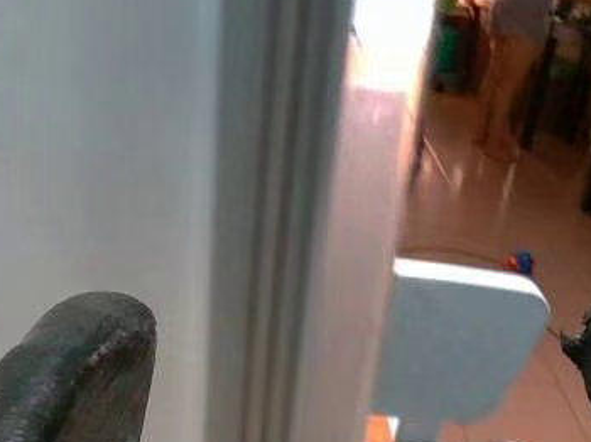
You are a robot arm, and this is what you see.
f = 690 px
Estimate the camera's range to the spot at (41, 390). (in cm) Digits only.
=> 6.9
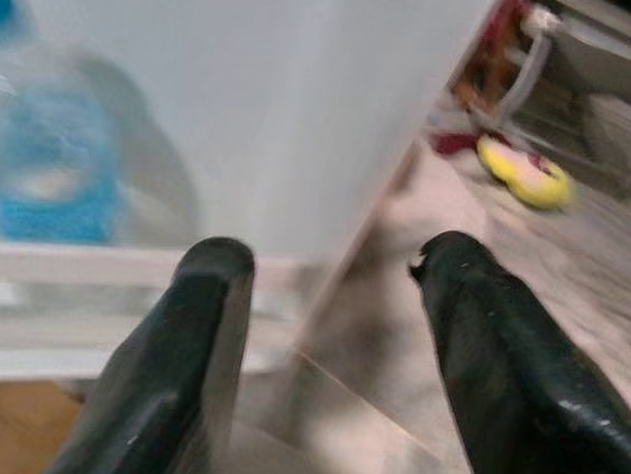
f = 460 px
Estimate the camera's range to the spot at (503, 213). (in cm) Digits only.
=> 101.0
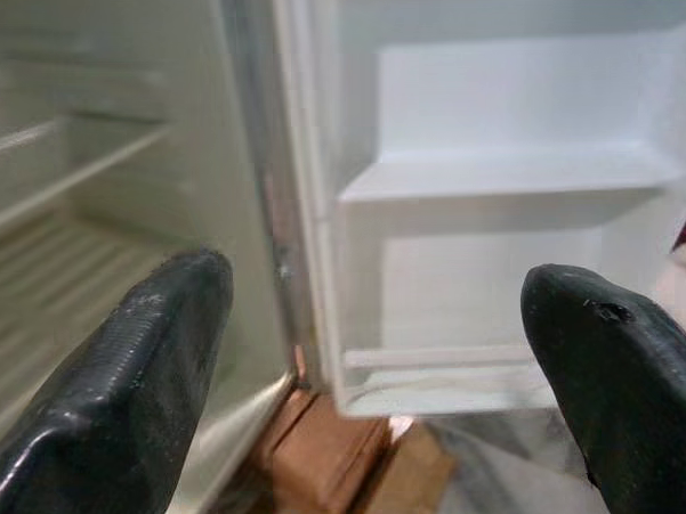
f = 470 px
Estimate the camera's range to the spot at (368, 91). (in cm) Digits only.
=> 41.8
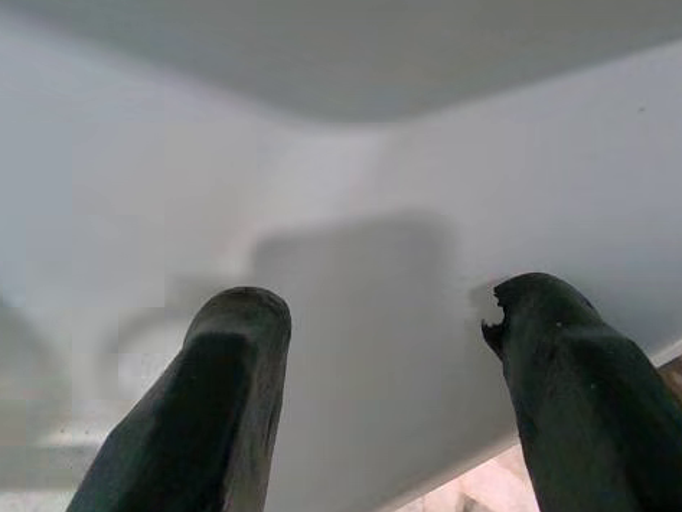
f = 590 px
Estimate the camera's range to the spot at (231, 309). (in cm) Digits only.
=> 8.5
